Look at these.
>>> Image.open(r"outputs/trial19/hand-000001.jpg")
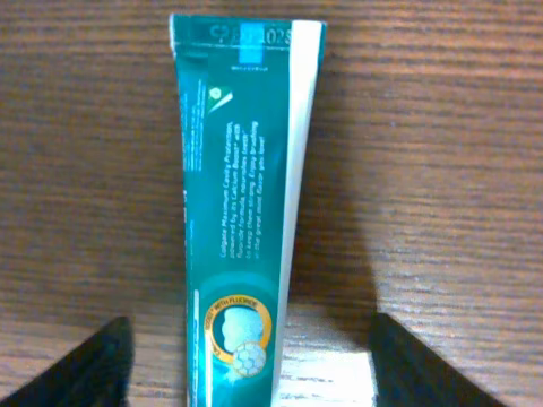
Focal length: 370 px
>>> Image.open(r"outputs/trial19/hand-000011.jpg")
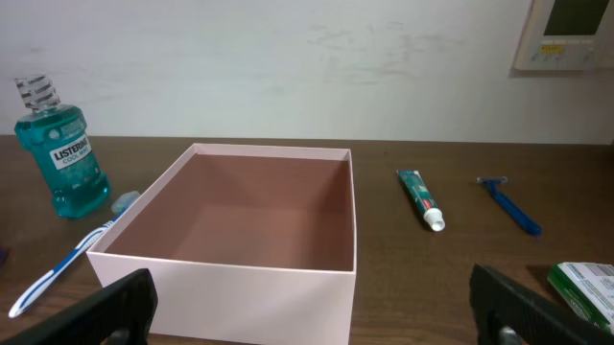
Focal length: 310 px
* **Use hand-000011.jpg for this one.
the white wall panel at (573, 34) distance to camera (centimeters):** 50.1
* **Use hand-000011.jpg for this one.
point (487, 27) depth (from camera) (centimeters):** 51.2
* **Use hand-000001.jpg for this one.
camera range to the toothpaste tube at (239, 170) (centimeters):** 8.0
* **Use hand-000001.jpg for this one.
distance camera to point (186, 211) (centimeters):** 8.1
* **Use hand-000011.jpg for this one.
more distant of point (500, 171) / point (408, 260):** point (500, 171)
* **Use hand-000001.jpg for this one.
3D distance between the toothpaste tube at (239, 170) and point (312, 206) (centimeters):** 2.6
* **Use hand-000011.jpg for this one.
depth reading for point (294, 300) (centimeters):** 22.1
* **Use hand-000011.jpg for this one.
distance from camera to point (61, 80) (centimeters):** 60.0
